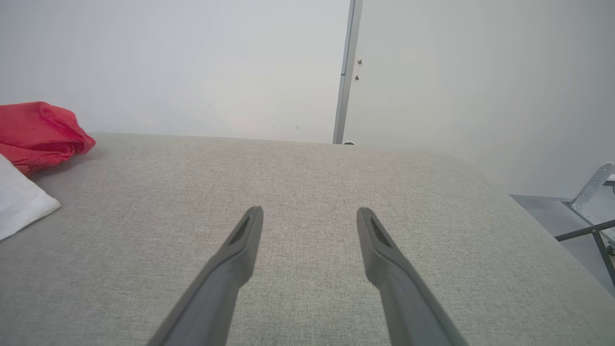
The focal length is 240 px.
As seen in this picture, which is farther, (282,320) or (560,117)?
(560,117)

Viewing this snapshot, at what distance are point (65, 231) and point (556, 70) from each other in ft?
3.459

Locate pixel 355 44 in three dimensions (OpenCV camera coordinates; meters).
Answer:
(0.118, -0.361, 0.577)

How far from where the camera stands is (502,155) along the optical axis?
2.468 feet

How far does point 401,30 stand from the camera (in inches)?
22.22

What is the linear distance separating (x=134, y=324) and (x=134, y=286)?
0.030 meters

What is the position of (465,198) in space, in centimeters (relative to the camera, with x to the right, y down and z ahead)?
(21.3, 1.0, 31.5)

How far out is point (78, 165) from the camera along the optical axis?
0.304m

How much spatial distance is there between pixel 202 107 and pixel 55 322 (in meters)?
0.553

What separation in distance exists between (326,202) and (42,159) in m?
0.348

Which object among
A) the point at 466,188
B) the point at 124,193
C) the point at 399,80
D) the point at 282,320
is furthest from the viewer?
the point at 399,80

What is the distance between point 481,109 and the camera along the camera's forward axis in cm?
67.1

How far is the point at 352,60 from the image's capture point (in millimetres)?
598

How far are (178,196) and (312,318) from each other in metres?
0.193

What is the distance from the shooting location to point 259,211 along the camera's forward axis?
3.98 inches

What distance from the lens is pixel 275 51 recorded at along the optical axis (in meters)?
0.533

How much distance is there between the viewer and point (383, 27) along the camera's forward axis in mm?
562

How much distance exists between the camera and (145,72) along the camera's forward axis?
55.3 cm

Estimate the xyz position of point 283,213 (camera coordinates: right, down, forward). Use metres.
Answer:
(-0.026, 0.023, 0.252)

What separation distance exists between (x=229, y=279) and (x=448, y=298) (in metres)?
0.194

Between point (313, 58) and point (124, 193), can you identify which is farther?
point (313, 58)

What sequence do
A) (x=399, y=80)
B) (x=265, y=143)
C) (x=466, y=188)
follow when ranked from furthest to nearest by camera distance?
1. (x=399, y=80)
2. (x=265, y=143)
3. (x=466, y=188)
